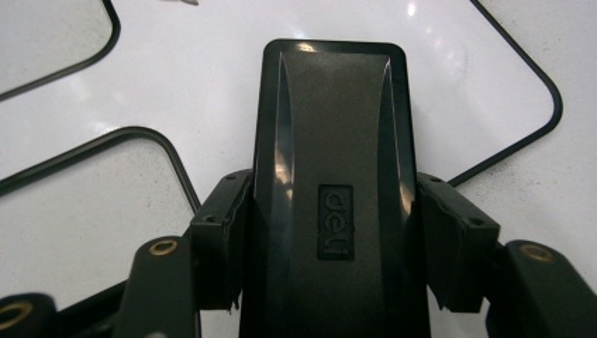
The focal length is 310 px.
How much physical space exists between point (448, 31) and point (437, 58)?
17 millimetres

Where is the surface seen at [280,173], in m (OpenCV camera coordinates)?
(-0.004, 0.001, 0.080)

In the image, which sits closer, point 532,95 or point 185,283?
point 185,283

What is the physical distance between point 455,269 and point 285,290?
3.8 centimetres

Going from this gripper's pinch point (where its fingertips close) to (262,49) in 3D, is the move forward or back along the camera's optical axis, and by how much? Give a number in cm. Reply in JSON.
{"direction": "forward", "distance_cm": 2.7}

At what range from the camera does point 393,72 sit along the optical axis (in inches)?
3.52

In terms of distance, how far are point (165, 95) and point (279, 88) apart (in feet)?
0.223

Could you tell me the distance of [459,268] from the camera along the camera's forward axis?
63 millimetres

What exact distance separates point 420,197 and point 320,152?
2.9 cm

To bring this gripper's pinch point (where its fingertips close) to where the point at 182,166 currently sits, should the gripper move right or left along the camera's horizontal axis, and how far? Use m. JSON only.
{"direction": "left", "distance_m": 0.055}

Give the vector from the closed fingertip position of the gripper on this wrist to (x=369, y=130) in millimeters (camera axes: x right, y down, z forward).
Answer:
(11, -17, -29)

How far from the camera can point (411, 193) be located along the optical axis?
7.9 centimetres

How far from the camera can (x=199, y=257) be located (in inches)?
2.49

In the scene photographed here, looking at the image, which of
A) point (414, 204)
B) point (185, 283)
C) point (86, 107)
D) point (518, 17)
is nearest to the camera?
point (185, 283)

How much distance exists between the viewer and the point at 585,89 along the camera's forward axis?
0.140m

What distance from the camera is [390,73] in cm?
8.9

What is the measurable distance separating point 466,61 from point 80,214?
17.6cm

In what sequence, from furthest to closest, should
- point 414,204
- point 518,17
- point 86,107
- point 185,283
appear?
point 518,17
point 86,107
point 414,204
point 185,283

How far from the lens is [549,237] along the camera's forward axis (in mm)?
118

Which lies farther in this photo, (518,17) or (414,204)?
(518,17)

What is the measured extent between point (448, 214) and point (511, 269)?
0.015 m

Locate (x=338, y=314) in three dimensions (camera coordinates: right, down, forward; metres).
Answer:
(0.009, 0.034, 0.071)

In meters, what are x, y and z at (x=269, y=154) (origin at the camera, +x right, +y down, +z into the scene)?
(-0.008, -0.004, 0.082)

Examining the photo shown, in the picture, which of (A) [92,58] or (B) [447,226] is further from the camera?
(A) [92,58]

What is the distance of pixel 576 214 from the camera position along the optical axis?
0.398 feet

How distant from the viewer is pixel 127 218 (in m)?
0.118

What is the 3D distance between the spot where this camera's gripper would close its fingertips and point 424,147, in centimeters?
4.7
